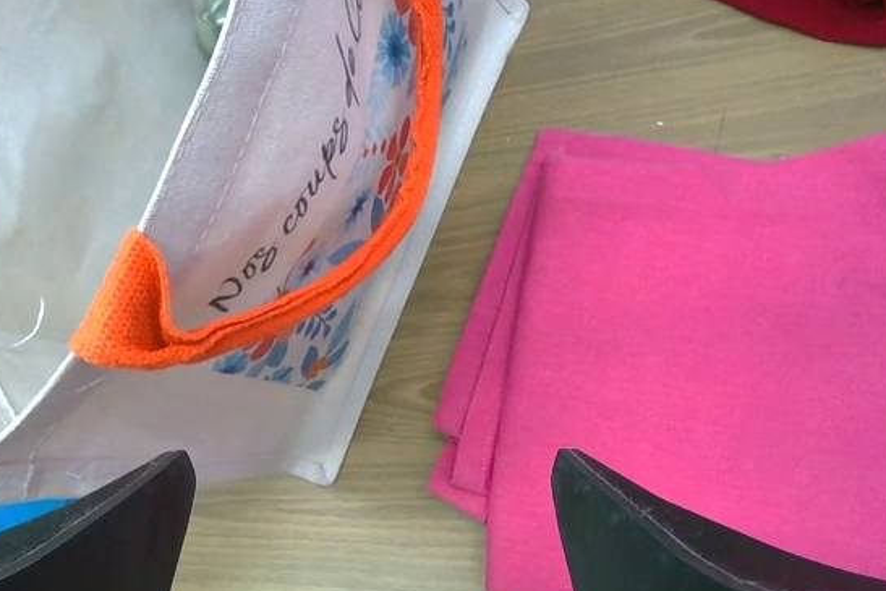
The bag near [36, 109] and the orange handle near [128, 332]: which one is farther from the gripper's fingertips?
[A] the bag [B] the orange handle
[A] the bag
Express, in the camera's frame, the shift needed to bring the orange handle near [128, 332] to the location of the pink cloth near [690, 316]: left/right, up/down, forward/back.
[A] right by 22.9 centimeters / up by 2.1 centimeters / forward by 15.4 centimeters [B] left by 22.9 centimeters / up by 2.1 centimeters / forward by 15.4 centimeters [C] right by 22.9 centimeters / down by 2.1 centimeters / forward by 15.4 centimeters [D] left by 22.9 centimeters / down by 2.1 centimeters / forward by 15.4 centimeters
[A] right by 22.9 centimeters / up by 2.1 centimeters / forward by 15.4 centimeters
